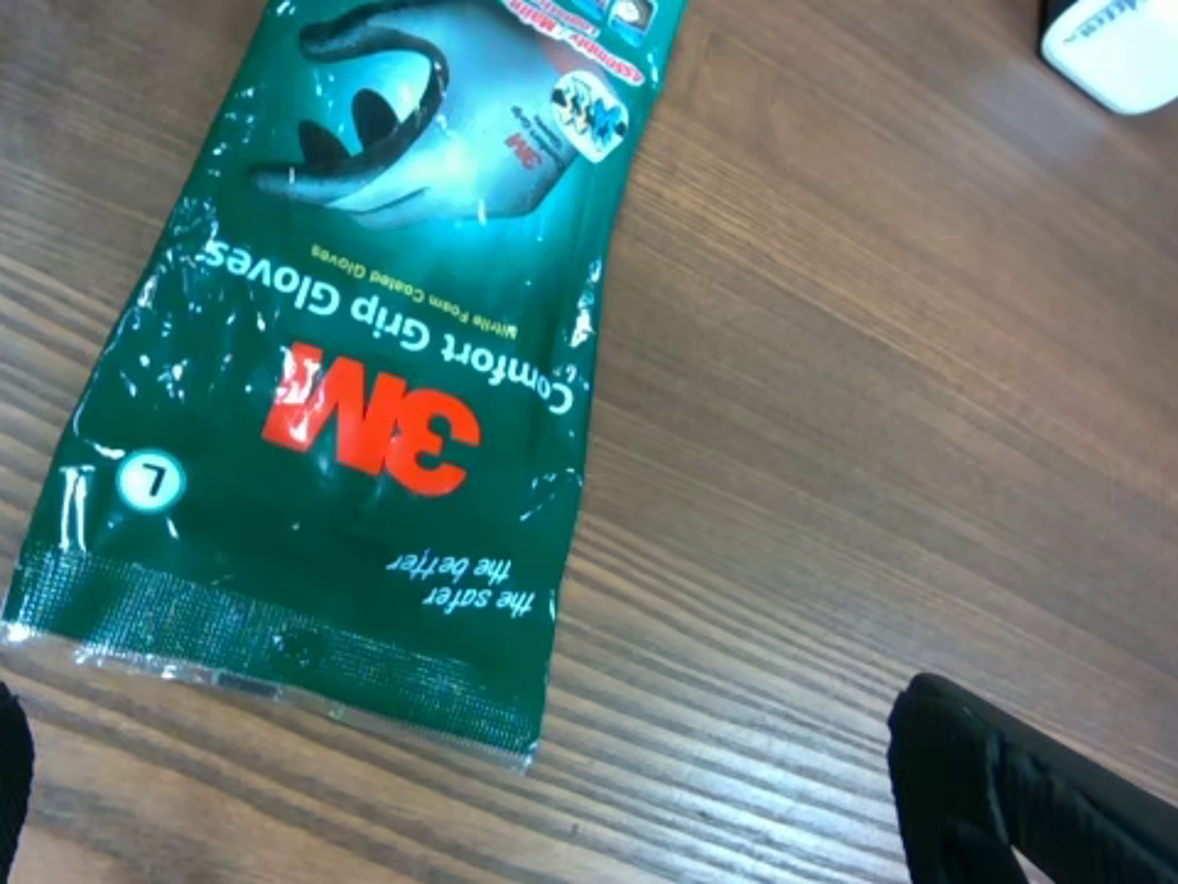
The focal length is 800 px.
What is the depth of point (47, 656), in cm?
19.2
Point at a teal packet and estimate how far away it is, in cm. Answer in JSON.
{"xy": [310, 504], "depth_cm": 21.0}
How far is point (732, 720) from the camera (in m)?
0.261
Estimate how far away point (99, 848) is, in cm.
18.7
